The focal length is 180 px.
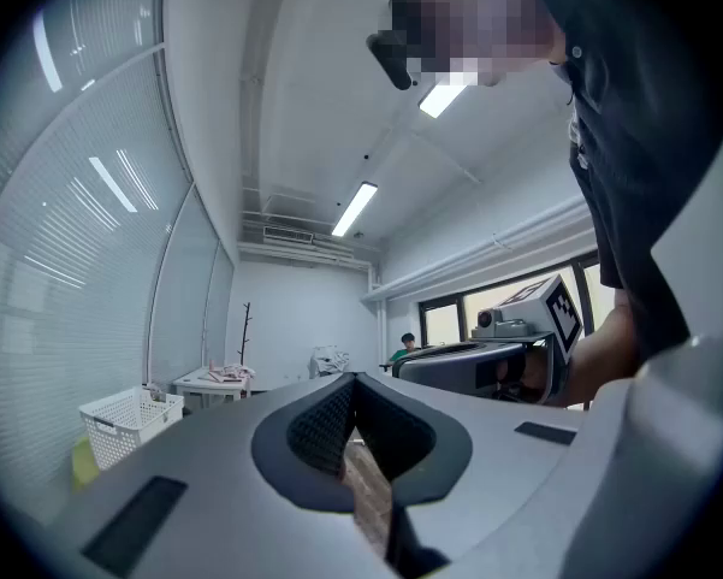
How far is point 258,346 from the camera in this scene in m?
2.914

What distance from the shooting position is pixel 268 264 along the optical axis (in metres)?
3.383

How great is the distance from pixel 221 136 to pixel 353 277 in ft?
11.392

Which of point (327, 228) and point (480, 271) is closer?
point (480, 271)

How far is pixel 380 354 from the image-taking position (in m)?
3.626

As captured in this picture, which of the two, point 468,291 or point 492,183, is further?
point 468,291

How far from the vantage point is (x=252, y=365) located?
278.0 cm

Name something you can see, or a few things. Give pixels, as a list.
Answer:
- basket [126,420]

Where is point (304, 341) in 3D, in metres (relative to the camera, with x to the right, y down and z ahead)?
(-1.084, 1.004, 3.345)

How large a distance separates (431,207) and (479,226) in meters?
1.038

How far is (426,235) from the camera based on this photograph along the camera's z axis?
2.965 metres

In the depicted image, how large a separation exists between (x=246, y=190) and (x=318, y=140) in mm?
1517

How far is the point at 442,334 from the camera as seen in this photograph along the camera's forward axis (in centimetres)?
286.7

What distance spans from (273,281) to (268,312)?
24.70 inches

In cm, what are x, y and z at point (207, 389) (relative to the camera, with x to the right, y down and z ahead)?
(-123.9, 82.4, 109.4)

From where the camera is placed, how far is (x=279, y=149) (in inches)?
73.12

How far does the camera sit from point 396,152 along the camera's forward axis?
5.928ft

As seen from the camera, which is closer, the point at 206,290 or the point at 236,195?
the point at 206,290
